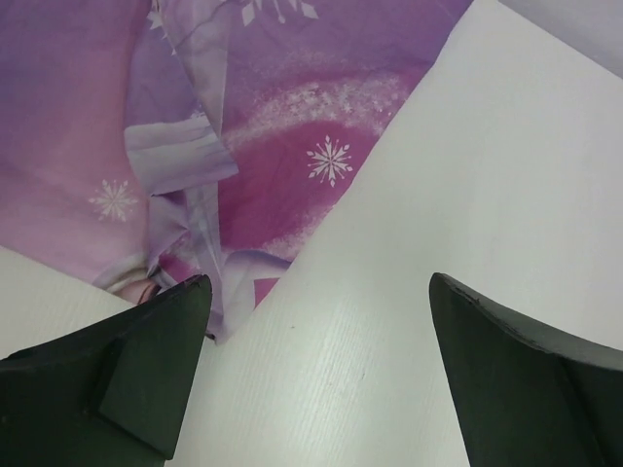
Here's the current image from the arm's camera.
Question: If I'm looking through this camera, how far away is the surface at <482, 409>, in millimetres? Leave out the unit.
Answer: 100

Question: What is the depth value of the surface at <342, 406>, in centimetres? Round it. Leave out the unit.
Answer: 35

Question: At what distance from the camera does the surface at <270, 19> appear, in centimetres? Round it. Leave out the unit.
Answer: 33

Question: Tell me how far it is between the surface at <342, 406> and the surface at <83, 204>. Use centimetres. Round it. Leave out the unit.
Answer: 28

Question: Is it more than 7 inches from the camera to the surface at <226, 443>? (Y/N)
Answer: Y.

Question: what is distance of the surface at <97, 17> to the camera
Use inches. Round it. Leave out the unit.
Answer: 12

